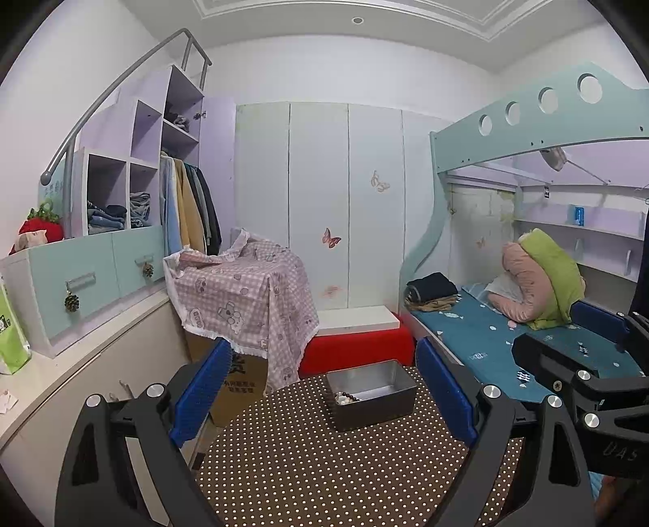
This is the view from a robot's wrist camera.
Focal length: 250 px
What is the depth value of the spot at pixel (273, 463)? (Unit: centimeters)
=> ~29.2 cm.
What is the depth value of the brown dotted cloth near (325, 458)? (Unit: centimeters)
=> ~30.5 cm.
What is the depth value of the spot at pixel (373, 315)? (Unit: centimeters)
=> ~164.3 cm.
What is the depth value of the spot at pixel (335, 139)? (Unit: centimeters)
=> ~154.2 cm.
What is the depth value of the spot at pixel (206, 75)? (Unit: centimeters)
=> ~130.1 cm.
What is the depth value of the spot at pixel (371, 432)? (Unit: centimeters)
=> ~35.4 cm.
